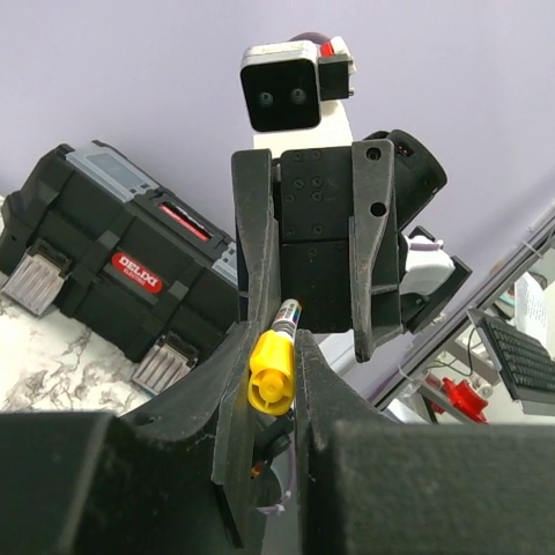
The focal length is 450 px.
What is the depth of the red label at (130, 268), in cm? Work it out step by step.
Real span ≈ 8.2 cm
Edges: (113, 256), (161, 289)
Apparent span = √((161 - 113)² + (289 - 256)²) = 58 px
Depth = focal length × real span / apparent span = 450 × 8.2 / 58 = 63.6 cm
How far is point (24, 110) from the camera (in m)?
0.789
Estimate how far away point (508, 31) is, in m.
0.694
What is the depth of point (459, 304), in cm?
84.6
